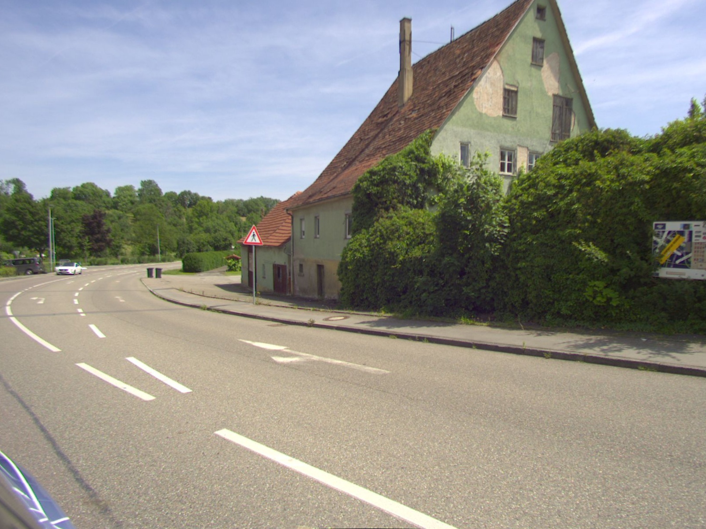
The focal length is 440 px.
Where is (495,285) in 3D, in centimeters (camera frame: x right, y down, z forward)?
(341, 49, 1034)

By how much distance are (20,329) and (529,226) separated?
43.4 feet

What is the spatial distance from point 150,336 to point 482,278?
322 inches

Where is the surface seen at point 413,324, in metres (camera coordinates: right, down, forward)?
(1.50, 1.43, 10.75)

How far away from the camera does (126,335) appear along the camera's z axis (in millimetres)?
10991

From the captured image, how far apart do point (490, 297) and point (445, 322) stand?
126 cm

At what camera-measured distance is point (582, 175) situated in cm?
933

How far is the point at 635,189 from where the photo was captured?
8.39 meters

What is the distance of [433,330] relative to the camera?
390 inches

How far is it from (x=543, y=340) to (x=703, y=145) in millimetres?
4711

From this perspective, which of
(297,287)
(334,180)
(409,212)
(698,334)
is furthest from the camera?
(297,287)

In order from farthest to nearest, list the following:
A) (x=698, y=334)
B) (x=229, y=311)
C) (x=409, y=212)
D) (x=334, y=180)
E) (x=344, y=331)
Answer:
(x=334, y=180)
(x=229, y=311)
(x=409, y=212)
(x=344, y=331)
(x=698, y=334)

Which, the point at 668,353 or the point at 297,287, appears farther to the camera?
the point at 297,287

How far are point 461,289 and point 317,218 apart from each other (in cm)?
1281

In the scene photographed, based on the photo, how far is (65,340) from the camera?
1019cm

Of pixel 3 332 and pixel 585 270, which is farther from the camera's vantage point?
pixel 3 332

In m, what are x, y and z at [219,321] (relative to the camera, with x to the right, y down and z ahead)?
(-4.20, 1.73, 14.11)

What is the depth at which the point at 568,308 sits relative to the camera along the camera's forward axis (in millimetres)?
8931

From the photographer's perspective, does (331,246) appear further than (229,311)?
Yes

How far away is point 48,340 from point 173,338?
2709 millimetres

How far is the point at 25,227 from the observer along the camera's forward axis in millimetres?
82024

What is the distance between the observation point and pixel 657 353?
6557mm

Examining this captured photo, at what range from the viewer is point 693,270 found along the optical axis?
7603 millimetres
